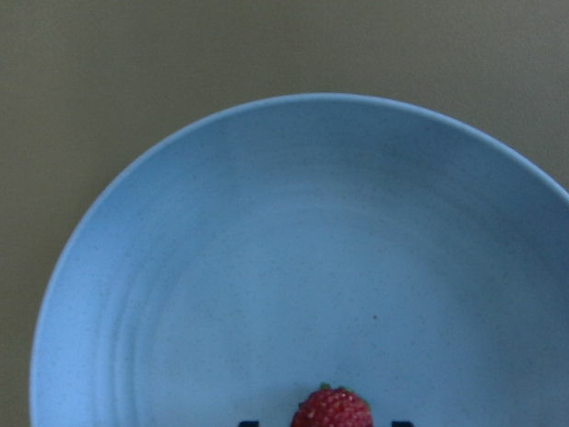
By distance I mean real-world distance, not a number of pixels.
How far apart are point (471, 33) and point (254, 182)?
10.3cm

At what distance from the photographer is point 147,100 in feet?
0.64

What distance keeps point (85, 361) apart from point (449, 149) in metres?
0.17

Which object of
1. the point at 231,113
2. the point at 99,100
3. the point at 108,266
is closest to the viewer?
the point at 231,113

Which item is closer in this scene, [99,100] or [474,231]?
[474,231]

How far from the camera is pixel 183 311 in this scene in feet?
0.60

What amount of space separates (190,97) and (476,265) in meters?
0.14

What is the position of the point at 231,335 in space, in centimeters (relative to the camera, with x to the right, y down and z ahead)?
(-2.3, 5.1, 18.1)

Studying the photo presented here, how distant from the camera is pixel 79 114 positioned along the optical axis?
20.3cm

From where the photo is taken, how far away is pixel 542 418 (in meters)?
0.15

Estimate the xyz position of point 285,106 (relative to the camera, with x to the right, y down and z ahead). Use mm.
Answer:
(0, -38, 151)

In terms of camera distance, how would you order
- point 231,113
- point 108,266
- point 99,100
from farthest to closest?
point 99,100
point 108,266
point 231,113

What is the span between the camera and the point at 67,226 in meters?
0.20

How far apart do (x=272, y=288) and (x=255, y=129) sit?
0.214 ft

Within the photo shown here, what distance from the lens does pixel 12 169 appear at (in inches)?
8.30

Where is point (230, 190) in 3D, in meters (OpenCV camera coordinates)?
(-0.022, -0.009, 0.174)

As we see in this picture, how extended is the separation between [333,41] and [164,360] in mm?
153

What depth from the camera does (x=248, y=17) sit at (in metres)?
0.18

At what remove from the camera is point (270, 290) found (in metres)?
0.18

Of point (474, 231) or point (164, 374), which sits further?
point (164, 374)

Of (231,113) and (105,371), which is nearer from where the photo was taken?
(231,113)

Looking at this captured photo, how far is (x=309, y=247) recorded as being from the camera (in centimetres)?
17.3

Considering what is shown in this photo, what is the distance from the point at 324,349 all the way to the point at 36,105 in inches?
7.01
